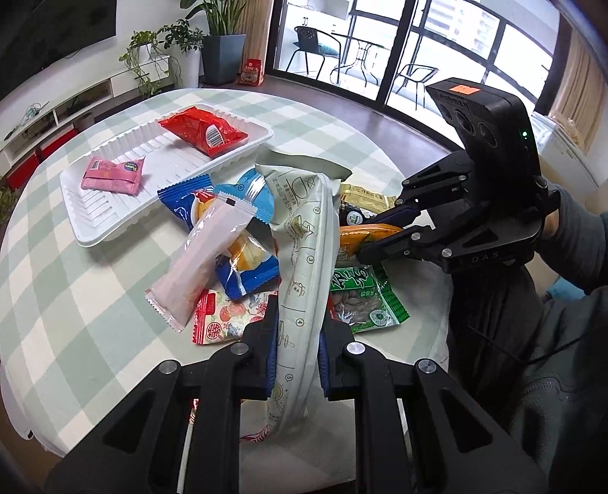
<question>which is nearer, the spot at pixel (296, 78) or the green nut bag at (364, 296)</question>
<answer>green nut bag at (364, 296)</answer>
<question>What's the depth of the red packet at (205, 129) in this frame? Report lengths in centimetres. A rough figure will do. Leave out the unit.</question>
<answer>27</answer>
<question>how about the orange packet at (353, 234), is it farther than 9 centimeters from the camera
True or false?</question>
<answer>True.</answer>
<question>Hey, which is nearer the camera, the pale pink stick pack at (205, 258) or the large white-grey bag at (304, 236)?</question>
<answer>large white-grey bag</answer>
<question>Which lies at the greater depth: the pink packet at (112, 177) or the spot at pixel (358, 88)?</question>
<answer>spot at pixel (358, 88)</answer>
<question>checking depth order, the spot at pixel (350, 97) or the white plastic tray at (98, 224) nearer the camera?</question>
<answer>white plastic tray at (98, 224)</answer>
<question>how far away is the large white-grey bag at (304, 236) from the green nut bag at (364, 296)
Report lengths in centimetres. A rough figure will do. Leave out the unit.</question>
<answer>12</answer>
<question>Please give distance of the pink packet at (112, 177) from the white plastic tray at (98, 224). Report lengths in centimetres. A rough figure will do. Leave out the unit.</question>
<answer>7</answer>
